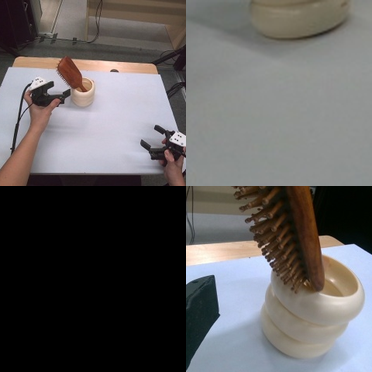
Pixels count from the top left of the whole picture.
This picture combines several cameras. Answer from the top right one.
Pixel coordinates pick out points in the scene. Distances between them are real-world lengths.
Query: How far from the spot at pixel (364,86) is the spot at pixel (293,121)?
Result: around 6.0 centimetres
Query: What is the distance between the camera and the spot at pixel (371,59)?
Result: around 30.0 centimetres
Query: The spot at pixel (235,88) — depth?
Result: around 30.2 centimetres
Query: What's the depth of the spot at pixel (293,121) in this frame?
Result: around 24.4 centimetres
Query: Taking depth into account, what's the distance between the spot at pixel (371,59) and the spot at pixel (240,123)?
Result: around 11.9 centimetres
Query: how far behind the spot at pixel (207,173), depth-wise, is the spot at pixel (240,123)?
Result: around 3.9 centimetres
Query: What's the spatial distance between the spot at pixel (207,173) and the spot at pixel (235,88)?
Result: around 9.7 centimetres
